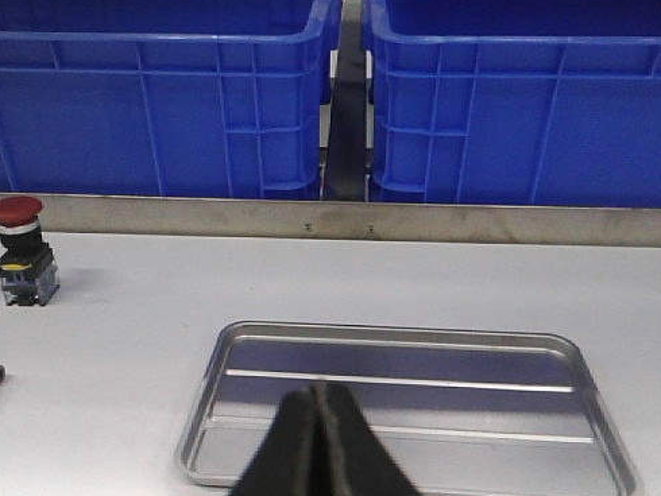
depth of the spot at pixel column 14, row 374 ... 412 mm
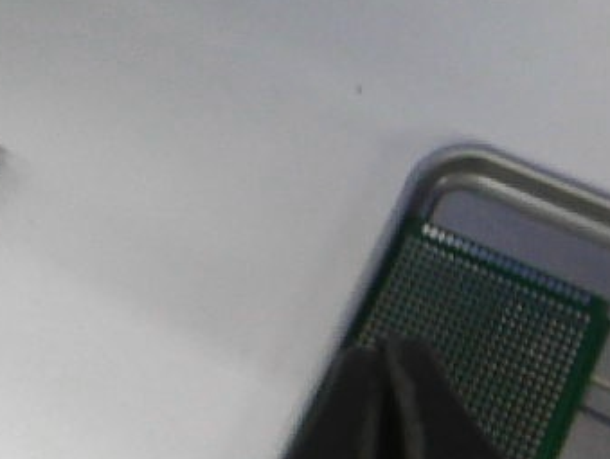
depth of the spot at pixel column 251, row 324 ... 252 mm
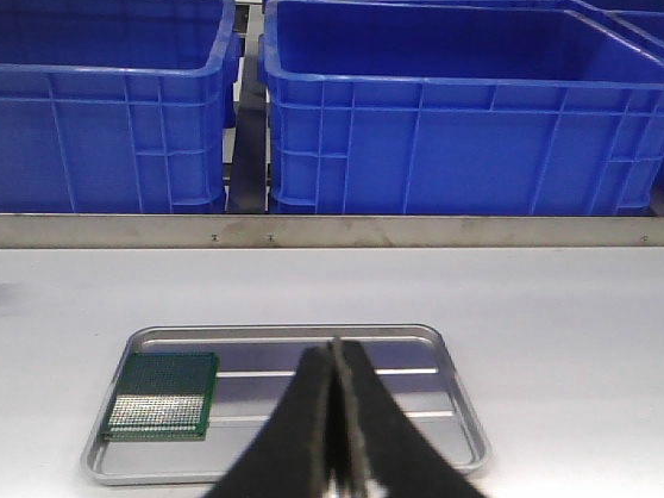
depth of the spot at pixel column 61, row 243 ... 559 mm
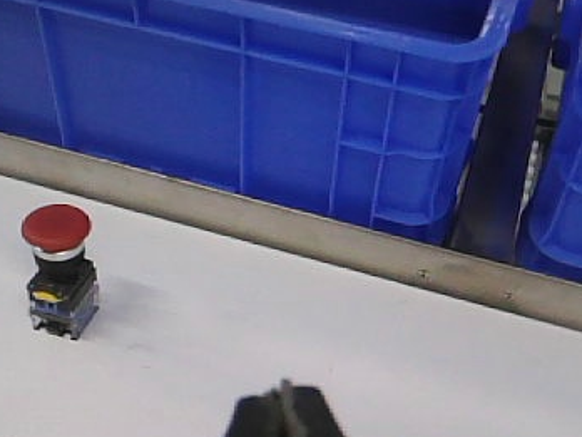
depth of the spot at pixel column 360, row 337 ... 499 mm
